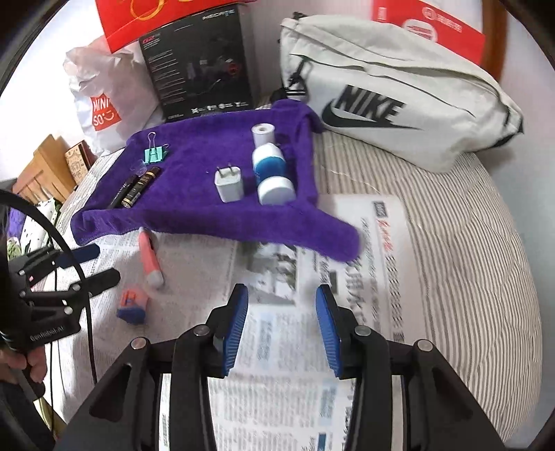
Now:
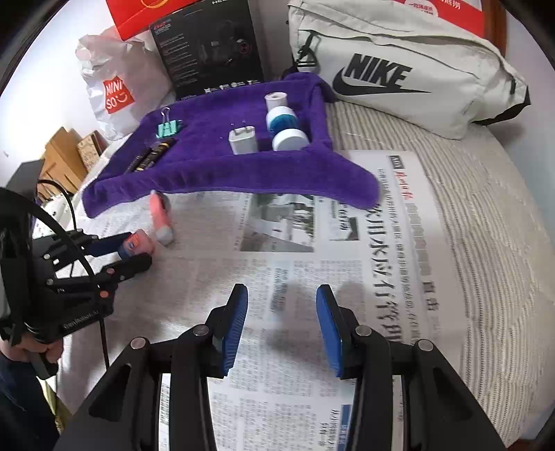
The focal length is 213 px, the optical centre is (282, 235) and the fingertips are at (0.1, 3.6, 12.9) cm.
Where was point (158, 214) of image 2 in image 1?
[148, 256]
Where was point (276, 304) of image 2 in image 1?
[262, 353]
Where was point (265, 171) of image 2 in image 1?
[250, 223]
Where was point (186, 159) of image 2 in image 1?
[173, 197]
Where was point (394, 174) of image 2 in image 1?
[376, 223]
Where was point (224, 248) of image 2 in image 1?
[213, 296]
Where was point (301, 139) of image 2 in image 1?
[287, 190]
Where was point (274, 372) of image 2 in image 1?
[261, 409]
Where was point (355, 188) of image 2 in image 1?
[337, 244]
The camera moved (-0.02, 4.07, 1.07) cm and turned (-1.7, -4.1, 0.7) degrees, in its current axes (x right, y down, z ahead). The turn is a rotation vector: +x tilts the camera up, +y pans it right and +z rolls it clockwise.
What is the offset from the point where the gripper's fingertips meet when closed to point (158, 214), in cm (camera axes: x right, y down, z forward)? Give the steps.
Same point in image 1: (148, 256)
Lens distortion: too large to triangulate
Depth by eye ≈ 19.5 cm
Right of the camera ≈ -12.9 cm
Down from the camera ≈ -2.2 cm
From the fingertips = (right, down, depth) − fingertips = (-12.9, -2.2, 19.5) − (0.1, 3.6, 12.9) = (-13.0, -5.8, 6.6) cm
Between the fingers? no
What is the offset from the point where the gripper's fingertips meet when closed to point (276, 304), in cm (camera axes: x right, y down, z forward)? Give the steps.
Same point in image 1: (262, 353)
Lens distortion: too large to triangulate
Depth by eye ≈ 14.2 cm
Right of the camera = (x − centre x) × depth ÷ focal length = (276 − 282) × 14.2 ÷ 213 = -0.4 cm
Down from the camera = (y − centre y) × depth ÷ focal length = (304 − 235) × 14.2 ÷ 213 = 4.6 cm
From the fingertips = (right, down, depth) − fingertips = (-0.4, 4.6, 14.2) − (0.1, 3.6, 12.9) = (-0.5, 1.0, 1.3) cm
Between the fingers? maybe
